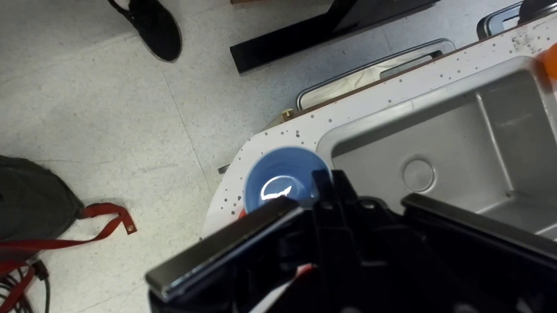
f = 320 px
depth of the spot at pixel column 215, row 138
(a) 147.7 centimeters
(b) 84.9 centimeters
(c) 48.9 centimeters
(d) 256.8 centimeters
(b)
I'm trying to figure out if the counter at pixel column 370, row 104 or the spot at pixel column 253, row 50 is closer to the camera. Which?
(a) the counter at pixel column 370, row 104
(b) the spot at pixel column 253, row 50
(a)
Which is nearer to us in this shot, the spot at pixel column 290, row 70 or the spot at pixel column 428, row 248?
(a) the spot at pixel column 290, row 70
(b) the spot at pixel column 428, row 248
(b)
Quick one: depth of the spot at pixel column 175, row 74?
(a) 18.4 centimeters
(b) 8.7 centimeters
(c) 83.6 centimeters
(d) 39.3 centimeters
(c)
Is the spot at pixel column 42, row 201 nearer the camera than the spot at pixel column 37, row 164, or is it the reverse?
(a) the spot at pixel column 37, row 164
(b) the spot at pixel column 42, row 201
(b)
